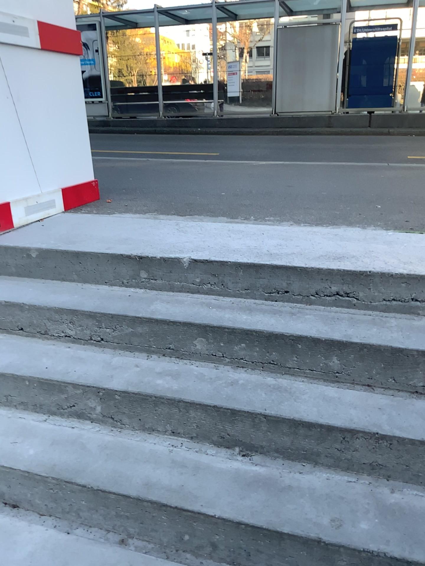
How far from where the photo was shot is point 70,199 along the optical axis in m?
3.16

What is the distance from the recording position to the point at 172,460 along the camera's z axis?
1.57m

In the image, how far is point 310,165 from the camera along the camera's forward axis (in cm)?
462

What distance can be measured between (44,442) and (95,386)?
0.25m

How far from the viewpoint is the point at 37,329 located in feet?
6.78

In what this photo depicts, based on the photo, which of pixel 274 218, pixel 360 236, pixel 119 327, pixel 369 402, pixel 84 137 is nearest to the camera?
pixel 369 402

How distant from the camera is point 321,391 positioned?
164 cm

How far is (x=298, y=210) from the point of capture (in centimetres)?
298

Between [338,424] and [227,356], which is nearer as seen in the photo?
[338,424]

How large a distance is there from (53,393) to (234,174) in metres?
2.87

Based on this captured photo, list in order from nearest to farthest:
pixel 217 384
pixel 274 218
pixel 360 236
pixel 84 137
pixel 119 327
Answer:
pixel 217 384 → pixel 119 327 → pixel 360 236 → pixel 274 218 → pixel 84 137

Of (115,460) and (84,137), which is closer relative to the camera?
(115,460)

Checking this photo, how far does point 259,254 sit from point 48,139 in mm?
1653

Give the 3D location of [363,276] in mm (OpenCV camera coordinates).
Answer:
(612, -2, 1895)

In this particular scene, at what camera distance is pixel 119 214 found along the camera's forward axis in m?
2.76

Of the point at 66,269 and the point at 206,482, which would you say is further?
the point at 66,269

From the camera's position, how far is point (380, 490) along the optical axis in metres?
1.42

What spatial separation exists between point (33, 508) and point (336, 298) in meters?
1.35

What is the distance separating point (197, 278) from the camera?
2.08 metres

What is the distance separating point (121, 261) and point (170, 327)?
479 mm

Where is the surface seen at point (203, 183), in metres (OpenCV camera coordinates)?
(-0.06, -0.75, 3.78)

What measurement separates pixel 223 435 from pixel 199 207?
1.67 meters

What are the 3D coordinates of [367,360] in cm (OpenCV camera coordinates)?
(56, 30, 168)
